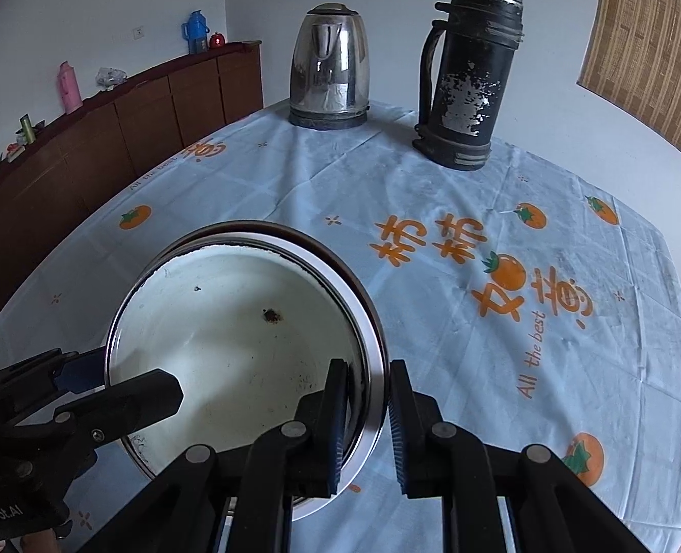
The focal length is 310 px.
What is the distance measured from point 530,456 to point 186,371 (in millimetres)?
144

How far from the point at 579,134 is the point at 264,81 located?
2.234m

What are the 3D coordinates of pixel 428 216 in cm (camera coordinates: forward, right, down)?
(37.7, 10.9, -7.6)

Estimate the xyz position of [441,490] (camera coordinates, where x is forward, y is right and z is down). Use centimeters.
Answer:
(6.1, 2.4, 5.3)

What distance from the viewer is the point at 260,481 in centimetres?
5.8

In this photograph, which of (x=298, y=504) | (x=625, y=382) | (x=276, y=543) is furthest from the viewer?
(x=625, y=382)

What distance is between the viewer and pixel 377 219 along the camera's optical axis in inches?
14.51

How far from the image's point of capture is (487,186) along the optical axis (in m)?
0.438

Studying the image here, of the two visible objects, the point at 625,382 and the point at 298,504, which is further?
the point at 625,382

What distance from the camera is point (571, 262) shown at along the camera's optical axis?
336 millimetres

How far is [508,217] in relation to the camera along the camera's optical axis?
0.390 m

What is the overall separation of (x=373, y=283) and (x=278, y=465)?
0.822 feet

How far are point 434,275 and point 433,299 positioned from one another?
0.103 feet

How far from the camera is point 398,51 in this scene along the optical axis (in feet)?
4.744

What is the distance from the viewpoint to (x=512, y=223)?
1.251 ft

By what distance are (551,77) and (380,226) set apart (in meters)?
1.533

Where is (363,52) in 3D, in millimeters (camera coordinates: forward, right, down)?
(470, 33, -414)

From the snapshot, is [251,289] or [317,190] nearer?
[251,289]

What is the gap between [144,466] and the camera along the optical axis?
93 millimetres

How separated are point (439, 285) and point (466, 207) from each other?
0.152 m

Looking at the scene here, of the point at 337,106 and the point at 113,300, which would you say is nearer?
the point at 113,300

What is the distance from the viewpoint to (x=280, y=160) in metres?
0.461

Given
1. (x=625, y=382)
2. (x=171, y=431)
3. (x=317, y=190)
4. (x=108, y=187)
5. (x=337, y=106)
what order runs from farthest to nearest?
(x=108, y=187)
(x=337, y=106)
(x=317, y=190)
(x=625, y=382)
(x=171, y=431)
